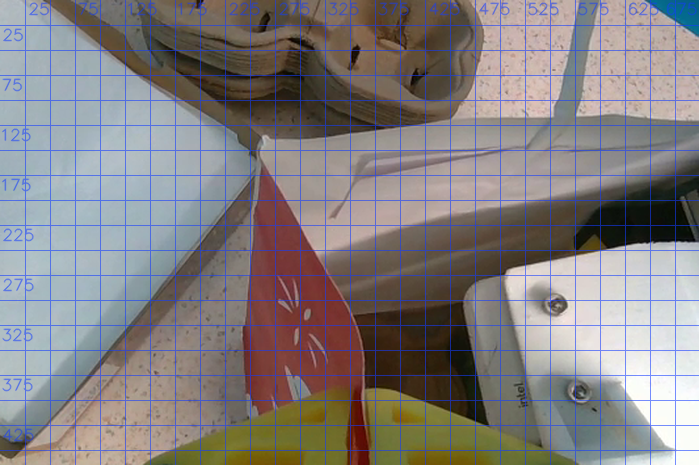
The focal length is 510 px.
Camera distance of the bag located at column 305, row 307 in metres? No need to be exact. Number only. 0.11
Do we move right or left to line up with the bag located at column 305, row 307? left
